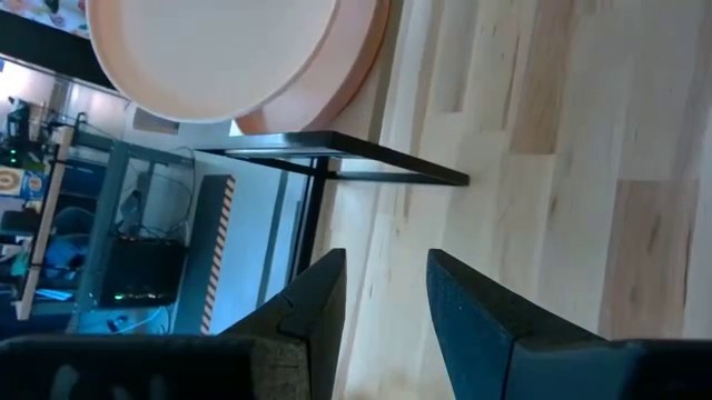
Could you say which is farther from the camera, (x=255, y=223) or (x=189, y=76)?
(x=255, y=223)

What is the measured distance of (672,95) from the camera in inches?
9.82

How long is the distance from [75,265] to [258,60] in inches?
134.06

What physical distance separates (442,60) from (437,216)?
0.17 metres

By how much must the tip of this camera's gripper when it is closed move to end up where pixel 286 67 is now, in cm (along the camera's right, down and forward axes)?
(-5.6, -10.6, 12.0)

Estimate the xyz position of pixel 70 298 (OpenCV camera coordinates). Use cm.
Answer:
(-221.9, 73.5, 274.7)

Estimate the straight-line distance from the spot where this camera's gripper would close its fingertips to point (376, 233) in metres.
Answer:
0.30

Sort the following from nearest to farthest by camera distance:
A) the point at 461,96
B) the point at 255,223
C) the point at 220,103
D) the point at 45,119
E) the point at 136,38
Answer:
the point at 220,103, the point at 136,38, the point at 461,96, the point at 255,223, the point at 45,119

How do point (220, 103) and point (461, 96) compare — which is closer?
point (220, 103)

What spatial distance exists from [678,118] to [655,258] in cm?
9.8

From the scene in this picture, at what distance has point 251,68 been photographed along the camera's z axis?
24.1 cm

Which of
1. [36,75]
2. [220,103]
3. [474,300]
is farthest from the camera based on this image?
[36,75]

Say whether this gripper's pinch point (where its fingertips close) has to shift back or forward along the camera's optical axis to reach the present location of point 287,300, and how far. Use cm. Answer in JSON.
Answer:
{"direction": "back", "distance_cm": 3.8}

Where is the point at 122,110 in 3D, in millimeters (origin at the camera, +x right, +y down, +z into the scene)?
(-2860, -1126, 4337)

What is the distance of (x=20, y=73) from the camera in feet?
12.33

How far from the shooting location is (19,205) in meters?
2.35

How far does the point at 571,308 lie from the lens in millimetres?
268

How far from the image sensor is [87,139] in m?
2.60

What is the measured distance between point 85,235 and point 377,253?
10.824 feet

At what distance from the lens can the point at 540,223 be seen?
0.963 ft

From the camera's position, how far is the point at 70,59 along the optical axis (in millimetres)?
3915

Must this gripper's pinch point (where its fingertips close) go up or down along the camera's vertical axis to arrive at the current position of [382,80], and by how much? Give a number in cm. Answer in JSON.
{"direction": "up", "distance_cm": 10.1}

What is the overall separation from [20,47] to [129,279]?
2.98m

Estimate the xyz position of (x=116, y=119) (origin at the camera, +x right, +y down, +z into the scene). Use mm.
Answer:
(-2899, -1004, 4273)

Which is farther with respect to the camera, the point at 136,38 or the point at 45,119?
the point at 45,119

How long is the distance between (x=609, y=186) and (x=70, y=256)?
11.563ft

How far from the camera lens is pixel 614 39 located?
279 millimetres
